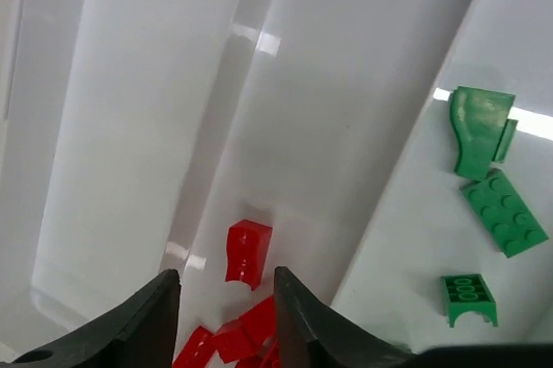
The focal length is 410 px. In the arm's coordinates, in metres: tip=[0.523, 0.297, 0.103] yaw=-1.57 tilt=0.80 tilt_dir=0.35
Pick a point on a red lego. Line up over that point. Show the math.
Red lego: pixel (249, 236)
Spot straight below the gripper: (265, 249)
Offset right in the picture ≈ -0.007 m
Offset up in the picture ≈ 0.007 m
Picture right, in the arm's axes = (cos(yaw), sin(yaw)) = (cos(-1.57), sin(-1.57)) = (0.001, -1.000)
Picture up, in the arm's axes = (-sin(yaw), cos(yaw)) = (1.000, 0.001)
Move = offset right × picture right + offset up × picture up = -0.007 × (0.001, -1.000) + 0.007 × (1.000, 0.001) = (0.007, 0.007) m
Goal = tip + move = (0.523, 0.297) + (0.007, 0.007) = (0.530, 0.304) m
Distance to move = √(0.007² + 0.007²) = 0.010 m
Lined up to begin with (within 0.02 m)? 0.010 < 0.02, so yes
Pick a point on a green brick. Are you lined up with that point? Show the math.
Green brick: pixel (512, 225)
Spot straight below the gripper: (265, 249)
Offset right in the picture ≈ 0.101 m
Offset up in the picture ≈ 0.016 m
Picture right, in the arm's axes = (cos(yaw), sin(yaw)) = (cos(-1.57), sin(-1.57)) = (0.001, -1.000)
Picture up, in the arm's axes = (-sin(yaw), cos(yaw)) = (1.000, 0.001)
Move = offset right × picture right + offset up × picture up = 0.101 × (0.001, -1.000) + 0.016 × (1.000, 0.001) = (0.016, -0.101) m
Goal = tip + move = (0.523, 0.297) + (0.016, -0.101) = (0.539, 0.196) m
Distance to move = √(0.016² + (-0.101)²) = 0.102 m
Lined up (within 0.02 m)? 0.102 ≥ 0.02, so no
